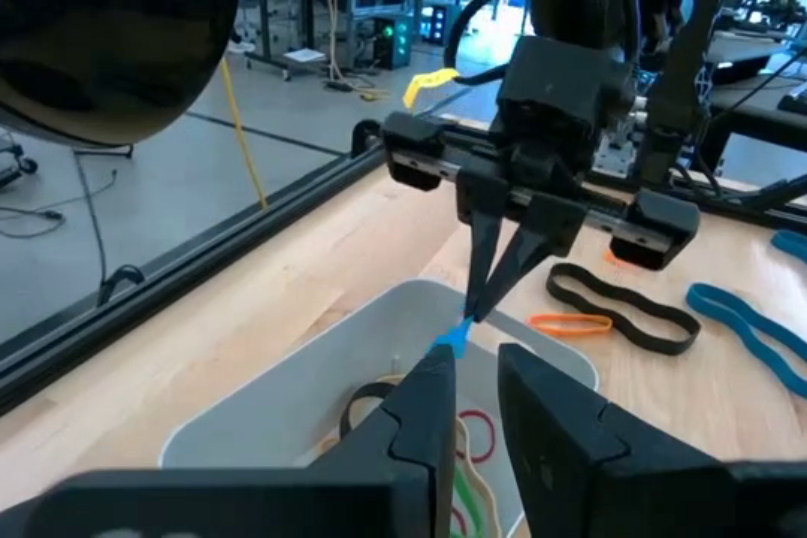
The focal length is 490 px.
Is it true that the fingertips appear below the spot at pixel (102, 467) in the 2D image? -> no
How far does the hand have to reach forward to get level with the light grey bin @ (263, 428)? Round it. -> 11 centimetres
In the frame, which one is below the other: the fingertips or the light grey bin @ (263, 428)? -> the light grey bin @ (263, 428)
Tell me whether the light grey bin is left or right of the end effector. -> left
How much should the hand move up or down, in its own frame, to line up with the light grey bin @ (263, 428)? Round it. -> 11 centimetres down
